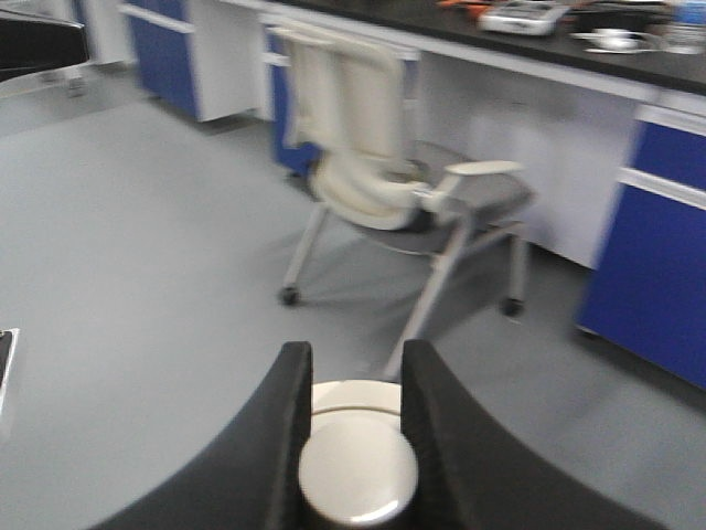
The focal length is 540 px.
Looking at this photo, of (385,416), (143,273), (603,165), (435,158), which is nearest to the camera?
(385,416)

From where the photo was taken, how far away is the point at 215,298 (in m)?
1.712

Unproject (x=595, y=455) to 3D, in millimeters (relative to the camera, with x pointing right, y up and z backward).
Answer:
(547, -476, -1271)

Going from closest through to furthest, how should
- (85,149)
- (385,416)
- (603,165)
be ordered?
(385,416) < (603,165) < (85,149)

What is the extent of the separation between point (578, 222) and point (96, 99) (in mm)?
2788

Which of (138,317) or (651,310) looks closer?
(651,310)

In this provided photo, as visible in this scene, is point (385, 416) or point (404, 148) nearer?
point (385, 416)

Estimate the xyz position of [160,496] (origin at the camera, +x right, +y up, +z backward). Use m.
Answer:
(-0.024, -0.030, -0.067)

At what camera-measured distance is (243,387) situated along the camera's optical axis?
141.2 cm

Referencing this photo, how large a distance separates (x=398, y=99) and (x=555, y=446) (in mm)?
875

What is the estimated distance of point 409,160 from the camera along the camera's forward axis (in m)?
1.135

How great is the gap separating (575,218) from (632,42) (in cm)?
62.3

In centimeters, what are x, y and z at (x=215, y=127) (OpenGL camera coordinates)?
(-74.9, 64.3, -294.6)

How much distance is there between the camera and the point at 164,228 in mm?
2059

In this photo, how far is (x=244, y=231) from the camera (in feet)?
6.737

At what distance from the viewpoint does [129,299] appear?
5.558 feet

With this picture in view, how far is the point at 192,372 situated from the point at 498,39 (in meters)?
1.111

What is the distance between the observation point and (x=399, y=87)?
0.992m

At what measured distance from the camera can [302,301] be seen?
170.9 centimetres

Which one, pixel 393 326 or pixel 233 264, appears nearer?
pixel 393 326

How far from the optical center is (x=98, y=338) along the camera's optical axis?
1548 mm

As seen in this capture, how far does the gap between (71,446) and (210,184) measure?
1.333 metres

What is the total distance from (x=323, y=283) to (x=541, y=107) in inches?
33.70
